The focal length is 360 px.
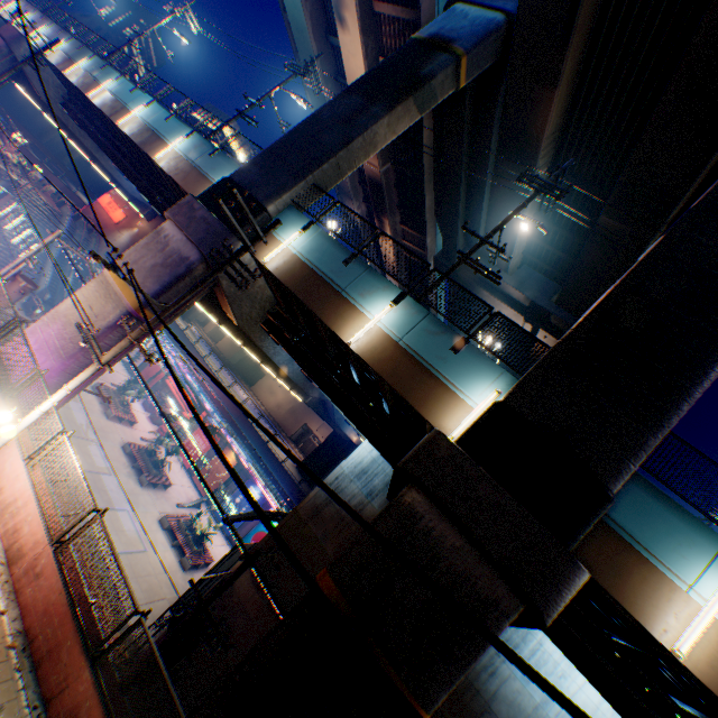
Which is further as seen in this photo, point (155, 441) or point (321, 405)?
point (155, 441)

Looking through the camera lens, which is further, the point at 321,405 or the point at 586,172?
the point at 321,405

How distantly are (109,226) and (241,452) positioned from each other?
36930 millimetres

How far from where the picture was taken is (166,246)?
45.4 feet

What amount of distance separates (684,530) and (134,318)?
16.9 m

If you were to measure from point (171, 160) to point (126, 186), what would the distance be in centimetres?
2627

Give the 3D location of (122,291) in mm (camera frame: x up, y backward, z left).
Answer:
(2512, -13289, 8742)

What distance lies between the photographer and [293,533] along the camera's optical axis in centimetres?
1767

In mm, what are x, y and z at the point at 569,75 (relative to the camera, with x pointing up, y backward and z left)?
(12502, -15844, -9283)

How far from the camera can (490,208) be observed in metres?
23.9

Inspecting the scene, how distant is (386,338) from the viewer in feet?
36.6

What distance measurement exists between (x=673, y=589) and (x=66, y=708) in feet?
39.3

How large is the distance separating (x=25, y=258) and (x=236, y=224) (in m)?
14.2

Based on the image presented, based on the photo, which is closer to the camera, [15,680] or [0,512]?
[15,680]

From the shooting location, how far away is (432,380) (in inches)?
404

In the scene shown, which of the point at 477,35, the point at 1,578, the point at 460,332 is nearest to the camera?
the point at 1,578

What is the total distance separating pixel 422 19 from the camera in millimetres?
18859

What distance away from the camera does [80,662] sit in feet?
22.5

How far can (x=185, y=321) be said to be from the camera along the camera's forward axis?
53.8 m

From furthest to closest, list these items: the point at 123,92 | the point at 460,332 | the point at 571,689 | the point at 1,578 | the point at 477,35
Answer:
1. the point at 460,332
2. the point at 123,92
3. the point at 477,35
4. the point at 571,689
5. the point at 1,578

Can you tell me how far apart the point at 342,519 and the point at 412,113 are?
18.9 metres

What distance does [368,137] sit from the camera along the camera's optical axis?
48.9ft

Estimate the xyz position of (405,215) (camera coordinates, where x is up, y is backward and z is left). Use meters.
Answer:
(13.37, -33.56, -4.35)
